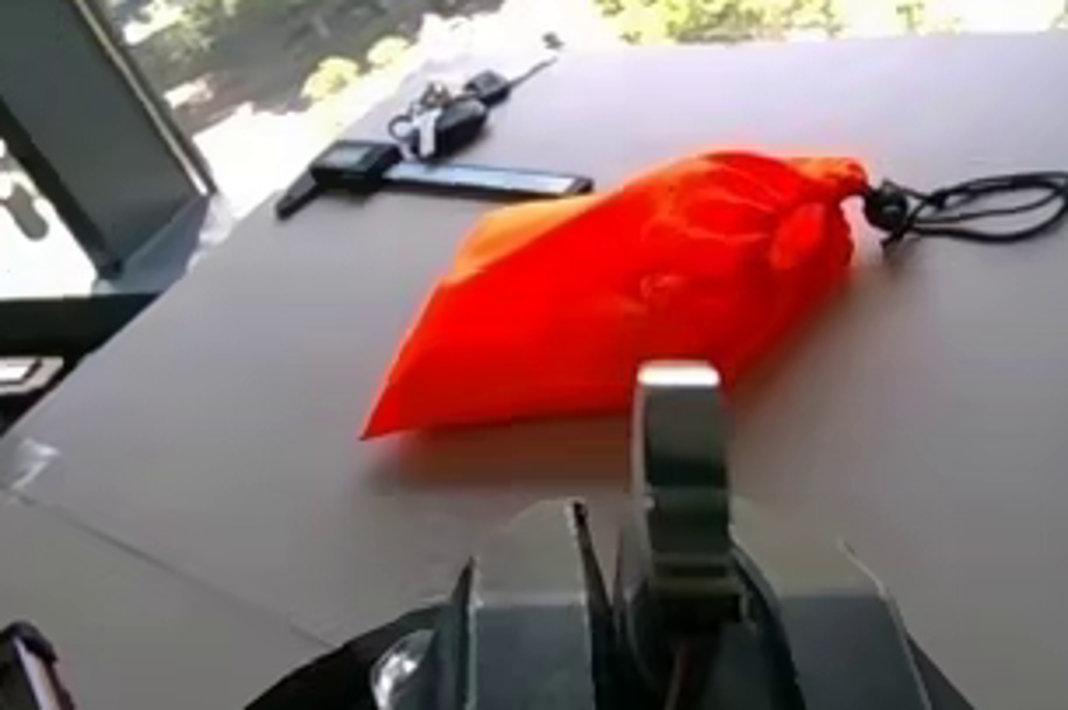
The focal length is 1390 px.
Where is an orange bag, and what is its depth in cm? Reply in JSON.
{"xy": [702, 260], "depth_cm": 48.3}
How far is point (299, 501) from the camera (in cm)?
57.4
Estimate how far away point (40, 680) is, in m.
0.251
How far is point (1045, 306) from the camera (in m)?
0.462
